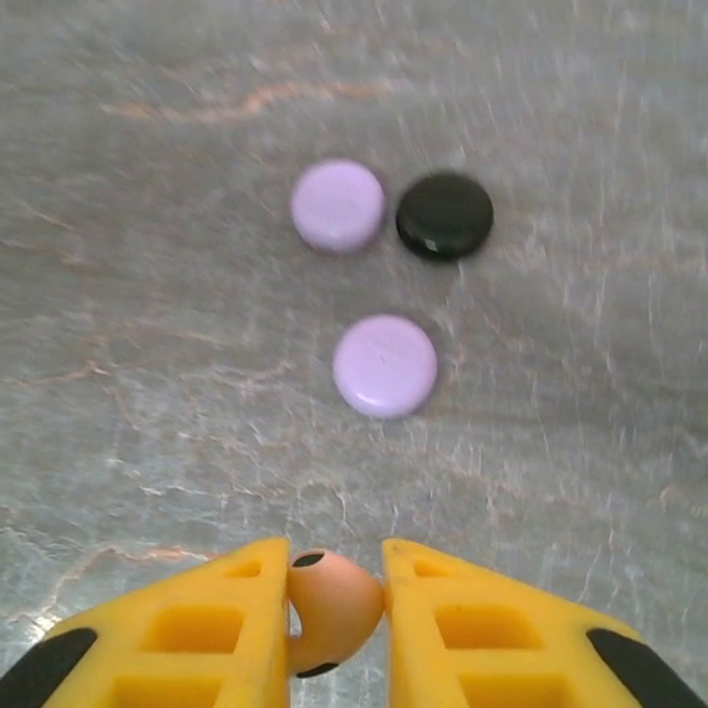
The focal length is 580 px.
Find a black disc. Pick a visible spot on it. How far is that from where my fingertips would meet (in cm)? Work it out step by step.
Where the fingertips would meet: pixel (341, 566), depth ~ 9.3 cm
Black disc: pixel (446, 210), depth ~ 28.7 cm
Forward = object depth - fingertip depth = 28.7 - 9.3 = 19.4 cm
Right of the fingertips ~ 5.3 cm
Down from the fingertips ~ -10.4 cm
Straight-line distance = sqrt(forward**2 + right**2 + down**2) = sqrt(19.4**2 + 5.3**2 + (-10.4)**2) = 22.6 cm
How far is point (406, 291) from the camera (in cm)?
29.8
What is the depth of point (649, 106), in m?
0.31
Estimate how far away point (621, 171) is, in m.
0.30
